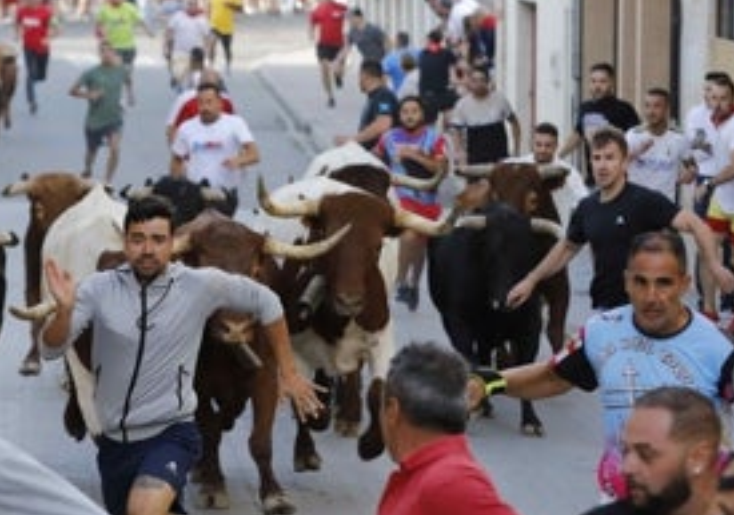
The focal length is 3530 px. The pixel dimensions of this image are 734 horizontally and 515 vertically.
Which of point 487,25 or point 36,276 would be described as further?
point 487,25

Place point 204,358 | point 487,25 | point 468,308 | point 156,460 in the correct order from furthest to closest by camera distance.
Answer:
point 487,25 → point 468,308 → point 204,358 → point 156,460

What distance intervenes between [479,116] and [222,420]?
38.8 feet

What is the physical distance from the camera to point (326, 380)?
18472 mm

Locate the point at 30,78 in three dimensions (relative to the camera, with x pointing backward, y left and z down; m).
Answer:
(-45.84, 4.37, -2.33)

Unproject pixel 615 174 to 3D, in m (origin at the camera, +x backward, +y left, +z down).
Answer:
(-17.57, -1.23, -0.41)

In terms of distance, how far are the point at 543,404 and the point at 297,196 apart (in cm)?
210

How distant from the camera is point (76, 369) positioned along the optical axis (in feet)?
51.7

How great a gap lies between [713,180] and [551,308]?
433 centimetres

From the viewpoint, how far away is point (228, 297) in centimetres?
1277

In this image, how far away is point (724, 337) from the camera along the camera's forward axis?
10.1m

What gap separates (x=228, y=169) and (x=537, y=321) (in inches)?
235

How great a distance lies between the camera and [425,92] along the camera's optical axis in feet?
113

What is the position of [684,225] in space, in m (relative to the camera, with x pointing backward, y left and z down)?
(-16.51, -1.48, -0.15)

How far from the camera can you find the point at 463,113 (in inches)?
1120

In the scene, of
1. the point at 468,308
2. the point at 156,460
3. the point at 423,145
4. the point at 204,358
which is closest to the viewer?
the point at 156,460

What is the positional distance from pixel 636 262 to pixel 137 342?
125 inches

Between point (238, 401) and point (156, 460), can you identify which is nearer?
point (156, 460)

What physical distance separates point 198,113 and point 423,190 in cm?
343

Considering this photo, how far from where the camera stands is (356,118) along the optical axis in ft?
148

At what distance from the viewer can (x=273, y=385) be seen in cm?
1643

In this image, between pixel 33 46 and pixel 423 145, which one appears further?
pixel 33 46

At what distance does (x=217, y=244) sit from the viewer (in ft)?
55.4
